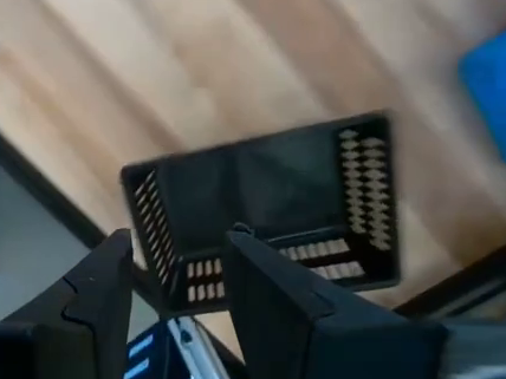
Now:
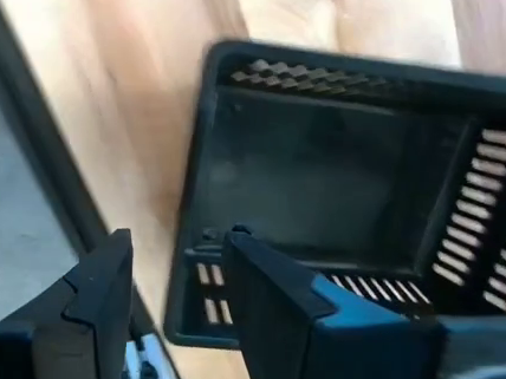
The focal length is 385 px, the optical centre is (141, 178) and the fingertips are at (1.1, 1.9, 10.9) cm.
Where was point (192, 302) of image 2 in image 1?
[179, 291]
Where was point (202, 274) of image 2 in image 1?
[190, 271]
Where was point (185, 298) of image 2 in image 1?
[175, 288]
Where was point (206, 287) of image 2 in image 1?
[190, 279]
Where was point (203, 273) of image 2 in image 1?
[191, 270]
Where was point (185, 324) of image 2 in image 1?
[172, 305]
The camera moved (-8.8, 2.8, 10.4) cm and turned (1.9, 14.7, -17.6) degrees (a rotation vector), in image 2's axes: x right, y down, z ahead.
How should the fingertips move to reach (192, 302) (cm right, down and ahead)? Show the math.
Match in image 1: (179, 291)
Lens distortion: small
With the camera's turn undone = (179, 291) rotated by (-1.9, -14.7, 17.6) degrees = (42, 298)
Disparity in x = 42 − 192 = -150 px
Pixels from centre = 42 − 141 = -99 px
Depth = (focal length × move right − pixels from centre × move ahead) ÷ disparity = (385 × (-8.8) − (-99) × 10.4) ÷ (-150) = (-3388 − (-1029.6)) ÷ (-150) = -2358.4 ÷ (-150) = 15.7 cm
Right of the camera = (x − centre x) × depth ÷ focal length = (192 − 141) × 15.7 ÷ 385 = 2.1 cm
Down from the camera = (y − centre y) × depth ÷ focal length = (302 − 178) × 15.7 ÷ 385 = 5.1 cm
From the fingertips = (right, down, depth) − fingertips = (2.1, 5.1, 15.7) − (1.1, 1.9, 10.9) = (1.0, 3.2, 4.8) cm
Would closing now pinch that exact spot? no
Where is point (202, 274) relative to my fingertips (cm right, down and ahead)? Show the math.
Match in image 1: (190, 271)
Lens distortion: small
With the camera's turn undone = (190, 271) rotated by (-1.9, -14.7, 17.6) degrees = (59, 281)
Disparity in x = 59 − 202 = -143 px
Pixels from centre = 59 − 141 = -82 px
Depth = (focal length × move right − pixels from centre × move ahead) ÷ disparity = (385 × (-8.8) − (-82) × 10.4) ÷ (-143) = (-3388 − (-852.8)) ÷ (-143) = -2535.2 ÷ (-143) = 17.7 cm
Right of the camera = (x − centre x) × depth ÷ focal length = (202 − 141) × 17.7 ÷ 385 = 2.8 cm
Down from the camera = (y − centre y) × depth ÷ focal length = (274 − 178) × 17.7 ÷ 385 = 4.4 cm
From the fingertips = (right, down, depth) − fingertips = (2.8, 4.4, 17.7) − (1.1, 1.9, 10.9) = (1.7, 2.5, 6.8) cm
Would closing now pinch that exact spot? no
